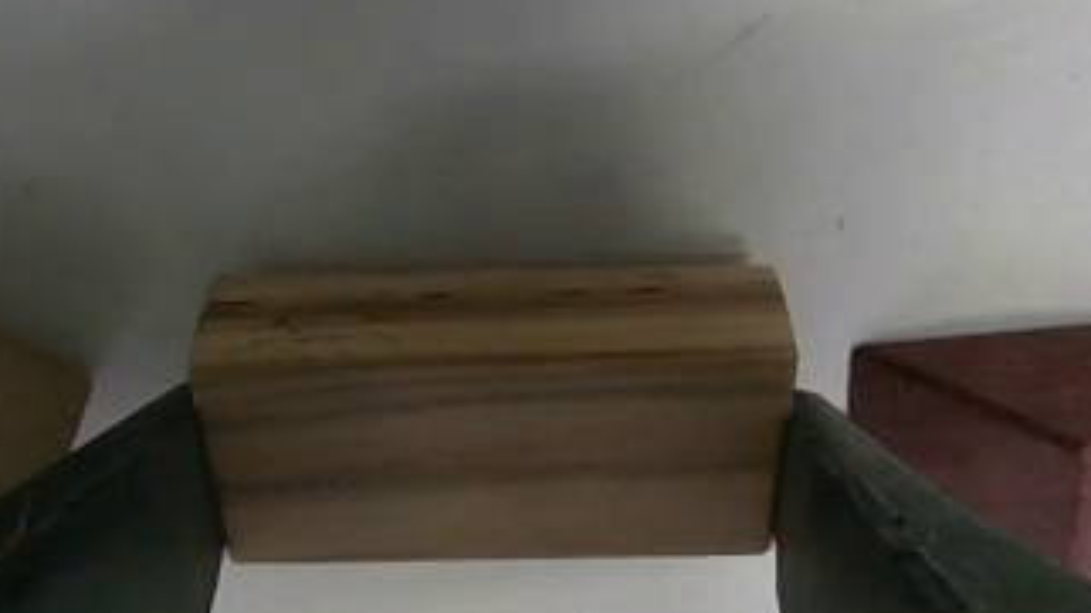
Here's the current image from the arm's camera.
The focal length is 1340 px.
Question: If I poke the left side of the light tan wooden brick @ <492, 411>, as seen in the image, does it move closer to the dark brown block @ <1045, 421>?
Answer: yes

Question: Bucketing x into two bins where bin 0 is the right half, which does the dark brown block @ <1045, 421> fall in, column 1 or column 0?
Answer: column 0

